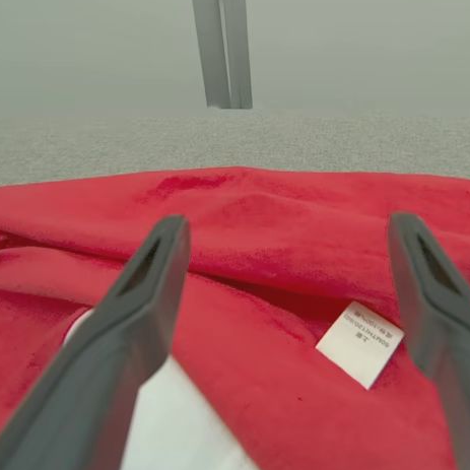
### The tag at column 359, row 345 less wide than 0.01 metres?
No.

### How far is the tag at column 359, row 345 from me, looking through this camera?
Approx. 7.9 inches.

